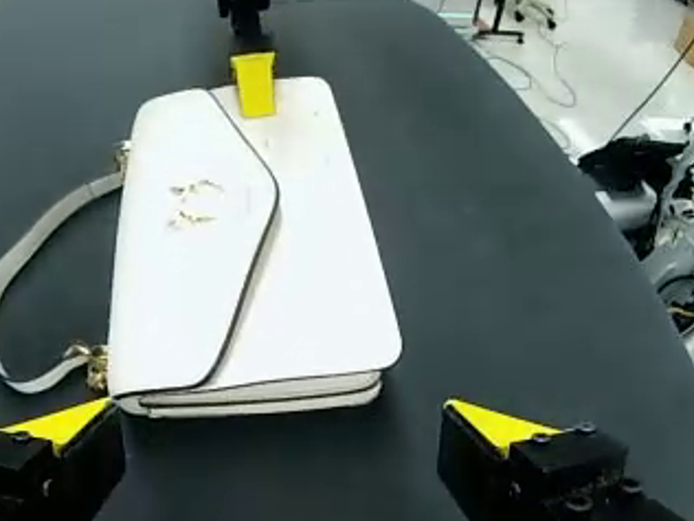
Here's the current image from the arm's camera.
Seen from the camera, the spot at pixel <517, 416> lies at a depth of 10 inches.
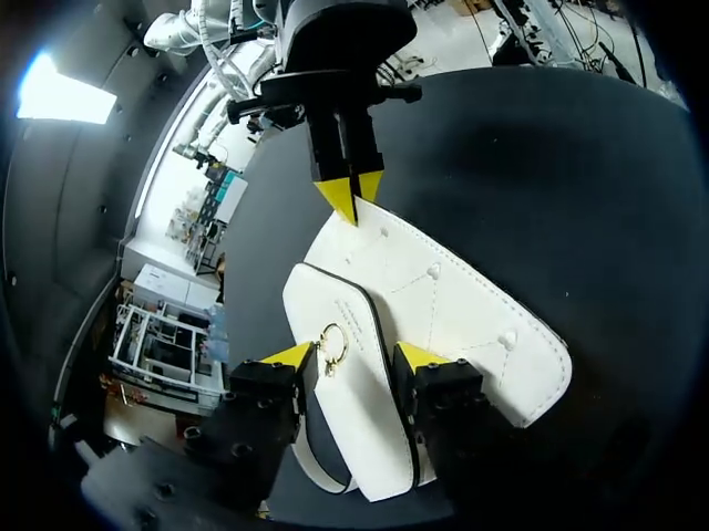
Seen from the camera, the spot at pixel <225, 438> lies at a depth of 2 inches.
